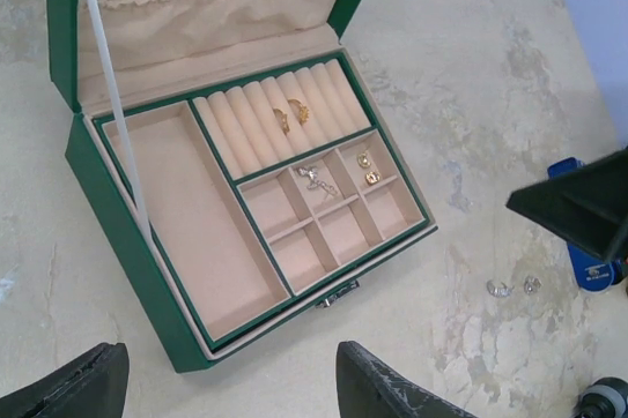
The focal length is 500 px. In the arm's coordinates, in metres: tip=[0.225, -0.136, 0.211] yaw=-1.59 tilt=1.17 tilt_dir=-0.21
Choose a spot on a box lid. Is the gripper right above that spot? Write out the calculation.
Box lid: at (157, 22)
Where the gripper would land: (114, 390)
Gap right in the picture ≈ -0.010 m (measured parallel to the ground, though from here the point appears right of the landing spot)
Gap up in the picture ≈ 0.202 m
Picture right, in the arm's axes = (cos(yaw), sin(yaw)) = (cos(-1.59), sin(-1.59)) = (-0.019, -1.000)
Picture up, in the arm's axes = (-sin(yaw), cos(yaw)) = (1.000, -0.019)
Move = gap right × picture right + gap up × picture up = -0.010 × (-0.019, -1.000) + 0.202 × (1.000, -0.019) = (0.202, 0.006) m
Goal = tip + move = (0.225, -0.136) + (0.202, 0.006) = (0.427, -0.130) m
Distance to move = √(0.202² + 0.006²) = 0.202 m
Lined up (within 0.02 m)? 0.202 ≥ 0.02, so no
